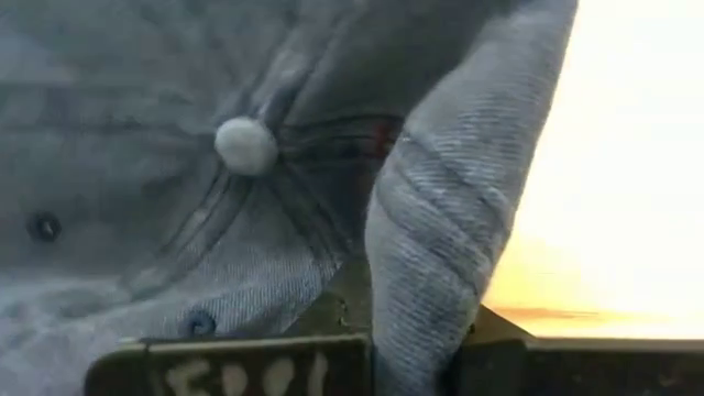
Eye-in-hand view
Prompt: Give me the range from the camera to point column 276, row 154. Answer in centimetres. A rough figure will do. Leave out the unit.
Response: 13

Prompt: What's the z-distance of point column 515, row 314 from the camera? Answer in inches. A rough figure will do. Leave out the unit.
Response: 5

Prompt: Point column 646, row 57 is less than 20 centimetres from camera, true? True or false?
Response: true

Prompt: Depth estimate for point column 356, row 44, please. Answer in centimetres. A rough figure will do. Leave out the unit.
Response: 13

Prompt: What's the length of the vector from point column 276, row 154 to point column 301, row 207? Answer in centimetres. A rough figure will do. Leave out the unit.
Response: 2

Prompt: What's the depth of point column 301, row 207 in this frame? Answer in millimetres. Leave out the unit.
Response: 133

